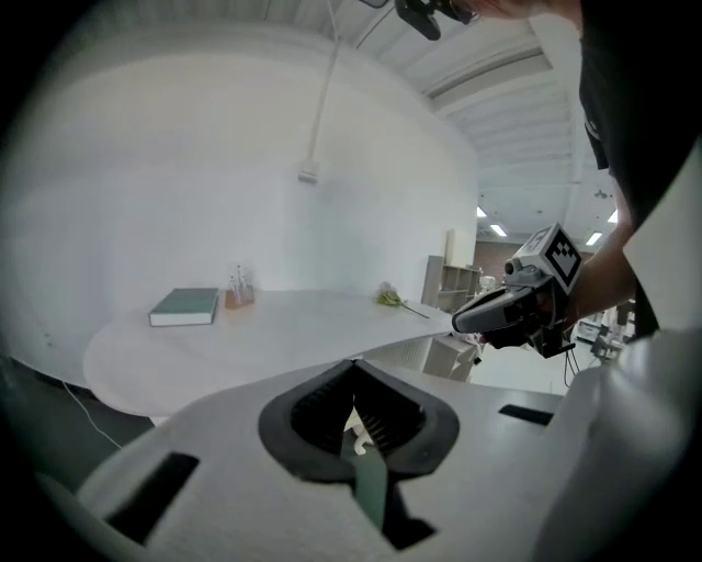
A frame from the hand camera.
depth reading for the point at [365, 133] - 81.3 cm
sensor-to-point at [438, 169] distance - 118.2 cm
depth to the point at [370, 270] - 102.7 cm
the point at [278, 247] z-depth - 73.5 cm
